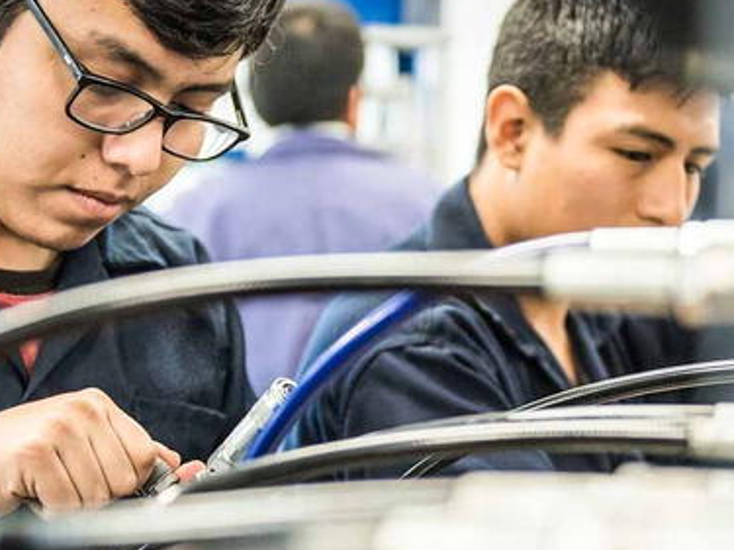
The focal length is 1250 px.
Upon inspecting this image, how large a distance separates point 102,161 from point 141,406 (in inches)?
9.2

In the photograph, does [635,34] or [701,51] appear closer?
[701,51]

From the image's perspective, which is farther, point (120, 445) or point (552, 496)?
point (120, 445)

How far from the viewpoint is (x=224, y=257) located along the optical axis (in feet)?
6.32

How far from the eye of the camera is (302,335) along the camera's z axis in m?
1.87

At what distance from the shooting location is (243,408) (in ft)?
3.85

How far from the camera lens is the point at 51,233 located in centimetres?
101

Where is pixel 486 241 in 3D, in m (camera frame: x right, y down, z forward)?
(0.13, -0.04, 1.33)

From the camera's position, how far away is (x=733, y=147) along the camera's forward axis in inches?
54.4

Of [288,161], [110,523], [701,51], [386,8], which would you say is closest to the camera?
[110,523]

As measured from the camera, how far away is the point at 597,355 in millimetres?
1368

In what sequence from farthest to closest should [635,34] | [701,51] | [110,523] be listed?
[635,34] > [701,51] > [110,523]

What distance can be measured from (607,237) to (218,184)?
1548 millimetres

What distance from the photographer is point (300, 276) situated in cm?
50

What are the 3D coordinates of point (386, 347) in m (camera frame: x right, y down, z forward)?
(0.02, 0.07, 1.15)

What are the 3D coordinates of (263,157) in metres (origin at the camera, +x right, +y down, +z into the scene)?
(-0.17, -0.19, 2.03)

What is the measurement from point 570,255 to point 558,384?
0.84 m

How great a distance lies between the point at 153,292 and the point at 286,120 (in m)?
1.62

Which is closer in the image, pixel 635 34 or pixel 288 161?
pixel 635 34

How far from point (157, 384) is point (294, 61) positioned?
1.07m

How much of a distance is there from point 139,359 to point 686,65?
72cm

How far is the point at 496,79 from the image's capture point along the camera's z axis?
1437mm

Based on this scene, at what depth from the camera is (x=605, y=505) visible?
355 millimetres
